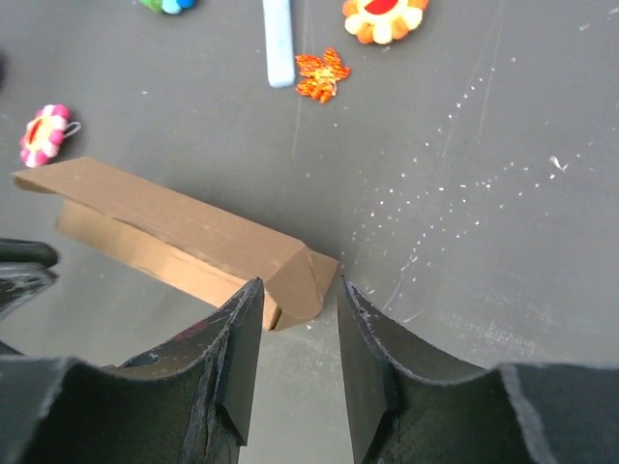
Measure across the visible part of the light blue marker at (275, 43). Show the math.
Physical span ≈ 2.3 cm
Edges: (266, 44), (292, 42)
Apparent span = √((292 - 266)² + (44 - 42)²) = 26 px
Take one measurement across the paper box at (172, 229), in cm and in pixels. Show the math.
Physical span ≈ 5.4 cm
Edges: (152, 275), (187, 197)
Apparent span = √((187 - 152)² + (275 - 197)²) = 85 px
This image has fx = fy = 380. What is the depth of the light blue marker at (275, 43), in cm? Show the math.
Distance from the camera = focal length · physical span / apparent span = 380 · 2.3 / 26 = 33.6 cm
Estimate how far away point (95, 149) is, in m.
0.381
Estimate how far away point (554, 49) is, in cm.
28.2
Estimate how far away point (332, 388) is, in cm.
29.0
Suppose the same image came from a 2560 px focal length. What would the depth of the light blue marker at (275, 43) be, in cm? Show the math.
Distance from the camera = focal length · physical span / apparent span = 2560 · 2.3 / 26 = 226.5 cm
